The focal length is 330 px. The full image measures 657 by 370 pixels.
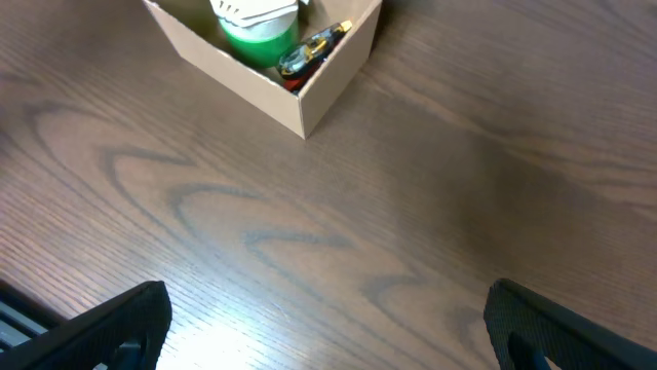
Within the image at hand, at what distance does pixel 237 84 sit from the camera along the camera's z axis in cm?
36.4

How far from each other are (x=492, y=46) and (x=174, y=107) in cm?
40.2

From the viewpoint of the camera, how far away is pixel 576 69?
1.360 feet

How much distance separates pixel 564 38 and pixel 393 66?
0.23m

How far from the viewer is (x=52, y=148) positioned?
37.9 centimetres

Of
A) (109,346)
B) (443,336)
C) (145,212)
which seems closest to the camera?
(109,346)

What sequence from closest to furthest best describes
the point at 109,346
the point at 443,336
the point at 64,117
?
the point at 109,346 → the point at 443,336 → the point at 64,117

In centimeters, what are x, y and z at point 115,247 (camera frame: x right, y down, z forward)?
(-22.5, 6.8, 35.4)

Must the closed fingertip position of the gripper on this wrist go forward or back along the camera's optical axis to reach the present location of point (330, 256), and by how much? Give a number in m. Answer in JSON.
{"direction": "forward", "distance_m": 0.261}

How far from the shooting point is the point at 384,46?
0.42 m

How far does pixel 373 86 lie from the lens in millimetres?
404

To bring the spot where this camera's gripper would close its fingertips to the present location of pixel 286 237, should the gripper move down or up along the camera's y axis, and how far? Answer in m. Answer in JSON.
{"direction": "down", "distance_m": 0.024}

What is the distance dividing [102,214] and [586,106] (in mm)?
579

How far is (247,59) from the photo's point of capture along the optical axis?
39.4cm

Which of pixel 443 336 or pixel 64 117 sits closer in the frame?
pixel 443 336

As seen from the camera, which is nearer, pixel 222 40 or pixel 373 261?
pixel 373 261

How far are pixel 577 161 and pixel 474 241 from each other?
160mm

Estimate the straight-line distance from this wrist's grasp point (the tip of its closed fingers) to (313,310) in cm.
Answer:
26.6

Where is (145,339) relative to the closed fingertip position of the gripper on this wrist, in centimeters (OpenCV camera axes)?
(-4.6, 0.5, -1.0)

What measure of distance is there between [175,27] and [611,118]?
1.650 ft

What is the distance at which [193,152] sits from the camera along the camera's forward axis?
38.1 centimetres

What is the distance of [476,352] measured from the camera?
1.098 feet

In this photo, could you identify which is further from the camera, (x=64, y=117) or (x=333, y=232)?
(x=64, y=117)

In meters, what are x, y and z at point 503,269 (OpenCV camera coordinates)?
(0.191, 0.092, 0.355)

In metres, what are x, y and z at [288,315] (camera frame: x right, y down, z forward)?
(-0.037, 0.135, 0.341)

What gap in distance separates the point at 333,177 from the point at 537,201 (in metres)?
0.23

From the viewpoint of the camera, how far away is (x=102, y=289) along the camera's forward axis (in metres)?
0.34
